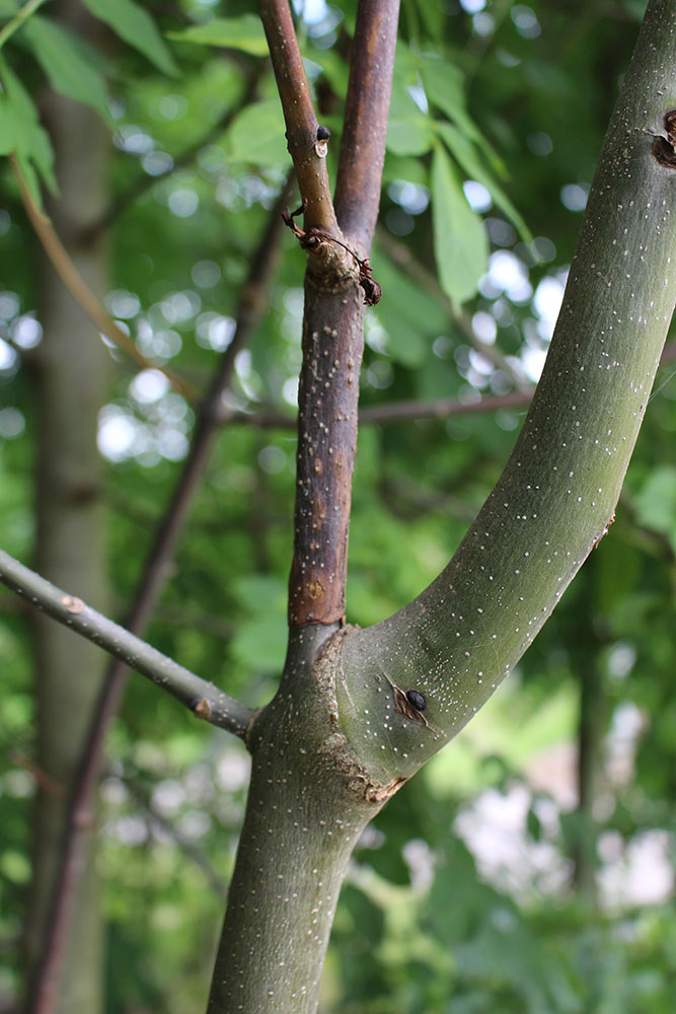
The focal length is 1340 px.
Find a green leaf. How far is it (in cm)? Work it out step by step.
Location: (455, 232)
Endpoints: (439, 145), (465, 299)
Apparent size = sqrt((465 - 439)^2 + (299 - 145)^2) = 156 px
Physical size: about 8.5 cm
Depth = focal length * physical size / apparent size = 1340 * 8.5 / 156 = 73.0 cm
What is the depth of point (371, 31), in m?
0.608
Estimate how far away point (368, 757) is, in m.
0.586
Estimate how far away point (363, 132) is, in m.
0.611
